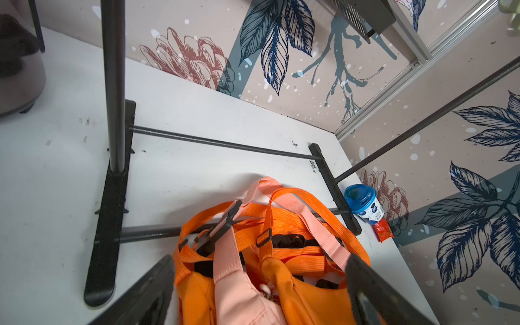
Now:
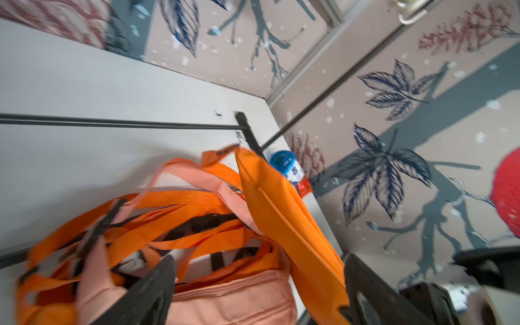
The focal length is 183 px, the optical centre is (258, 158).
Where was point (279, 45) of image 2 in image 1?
[356, 84]
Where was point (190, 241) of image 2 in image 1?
[279, 254]
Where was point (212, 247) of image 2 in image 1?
[295, 267]
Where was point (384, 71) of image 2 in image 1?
[492, 105]
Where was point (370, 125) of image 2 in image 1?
[475, 165]
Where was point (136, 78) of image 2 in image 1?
[236, 111]
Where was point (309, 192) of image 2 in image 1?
[390, 238]
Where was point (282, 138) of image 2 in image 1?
[355, 173]
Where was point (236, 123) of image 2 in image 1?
[310, 154]
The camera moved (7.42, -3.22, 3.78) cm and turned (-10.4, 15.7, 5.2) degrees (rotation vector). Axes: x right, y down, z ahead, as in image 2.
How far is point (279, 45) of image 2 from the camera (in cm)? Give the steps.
Same point in image 1: (356, 84)
Lens distortion: small, but non-square pixels can throw off triangulation
Depth by eye ≈ 71.0 cm
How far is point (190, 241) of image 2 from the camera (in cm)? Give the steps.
Same point in image 1: (279, 254)
Lens distortion: small, but non-square pixels can throw off triangulation
Depth by eye ≈ 31.8 cm
